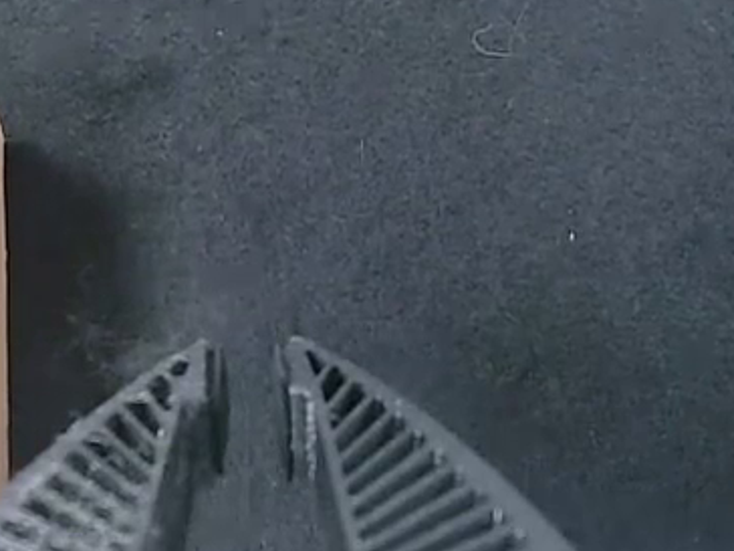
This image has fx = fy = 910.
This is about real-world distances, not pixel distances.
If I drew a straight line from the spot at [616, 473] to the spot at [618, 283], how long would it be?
44 mm
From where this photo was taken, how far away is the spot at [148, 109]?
238 mm
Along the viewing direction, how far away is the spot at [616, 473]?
191 mm
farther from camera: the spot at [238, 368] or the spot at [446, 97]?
the spot at [446, 97]
